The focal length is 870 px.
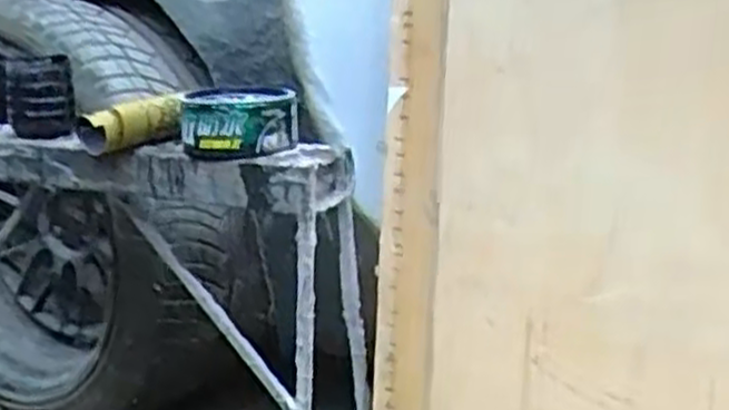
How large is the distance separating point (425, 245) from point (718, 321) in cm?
28.0

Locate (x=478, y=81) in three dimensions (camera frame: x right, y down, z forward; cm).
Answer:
(10.8, -11.7, 83.2)

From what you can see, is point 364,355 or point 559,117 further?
point 364,355

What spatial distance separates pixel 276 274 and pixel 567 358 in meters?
0.48

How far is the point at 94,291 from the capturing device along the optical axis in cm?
140.1

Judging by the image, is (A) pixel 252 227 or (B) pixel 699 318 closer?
(B) pixel 699 318

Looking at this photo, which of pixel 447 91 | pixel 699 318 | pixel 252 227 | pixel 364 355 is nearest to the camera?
pixel 699 318

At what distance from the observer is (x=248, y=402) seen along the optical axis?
1345mm

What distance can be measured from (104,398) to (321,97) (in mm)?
554

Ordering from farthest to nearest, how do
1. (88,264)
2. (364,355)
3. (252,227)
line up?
(88,264)
(252,227)
(364,355)

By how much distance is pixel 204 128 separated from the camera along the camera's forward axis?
32.55 inches

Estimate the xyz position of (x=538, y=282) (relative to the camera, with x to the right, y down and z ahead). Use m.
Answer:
(0.165, 0.073, 0.829)

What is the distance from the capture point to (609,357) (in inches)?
31.35

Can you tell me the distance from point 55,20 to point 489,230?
0.66 m

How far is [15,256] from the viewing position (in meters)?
1.46

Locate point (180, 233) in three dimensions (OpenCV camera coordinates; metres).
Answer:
(-0.250, 0.039, 1.182)

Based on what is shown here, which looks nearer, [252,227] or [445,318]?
[445,318]

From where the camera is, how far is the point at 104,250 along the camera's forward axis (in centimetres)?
139.2

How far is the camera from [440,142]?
0.86 meters

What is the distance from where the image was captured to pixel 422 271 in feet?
2.88

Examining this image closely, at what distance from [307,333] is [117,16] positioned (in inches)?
23.42

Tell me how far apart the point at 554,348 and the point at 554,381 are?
32 millimetres

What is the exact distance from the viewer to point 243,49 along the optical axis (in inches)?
42.98
